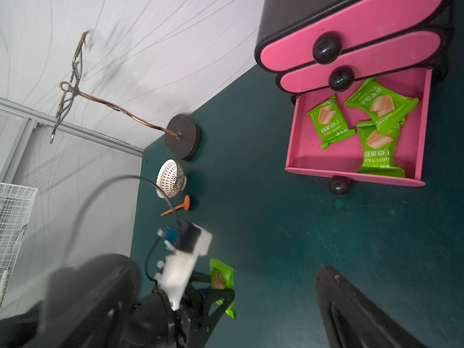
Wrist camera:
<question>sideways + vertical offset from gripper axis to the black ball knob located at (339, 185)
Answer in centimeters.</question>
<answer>Right: 17.7 centimeters / down: 6.0 centimeters</answer>
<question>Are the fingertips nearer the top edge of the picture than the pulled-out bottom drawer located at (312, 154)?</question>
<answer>No</answer>
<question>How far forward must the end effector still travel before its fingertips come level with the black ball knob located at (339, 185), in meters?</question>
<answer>0.189 meters</answer>
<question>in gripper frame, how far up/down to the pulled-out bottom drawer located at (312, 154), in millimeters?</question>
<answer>Down: 46 millimeters</answer>
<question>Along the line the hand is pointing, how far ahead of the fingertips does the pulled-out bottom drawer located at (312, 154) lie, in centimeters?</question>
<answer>26.7 centimeters</answer>
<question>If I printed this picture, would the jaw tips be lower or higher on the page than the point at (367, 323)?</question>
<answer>Higher</answer>
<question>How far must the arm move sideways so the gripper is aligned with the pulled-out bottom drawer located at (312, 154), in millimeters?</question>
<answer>Right: 166 millimeters</answer>
